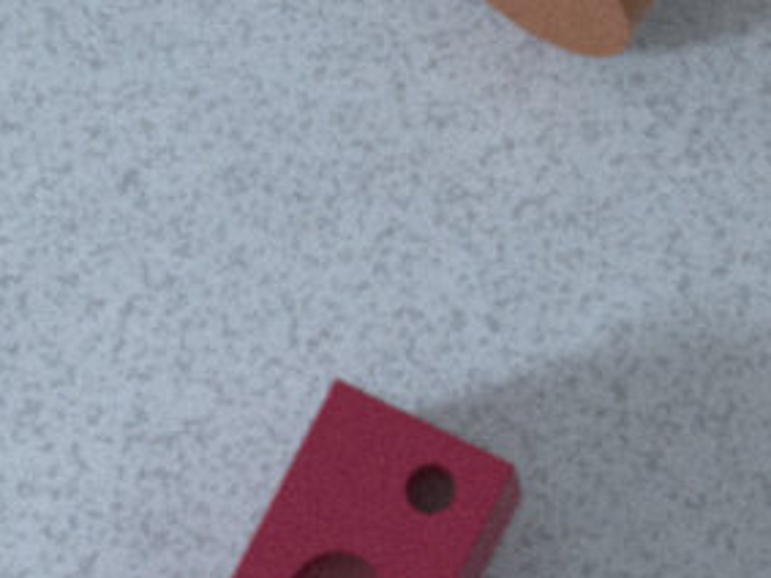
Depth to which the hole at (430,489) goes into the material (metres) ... 0.013
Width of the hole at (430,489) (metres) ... 0.010
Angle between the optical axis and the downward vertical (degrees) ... 17
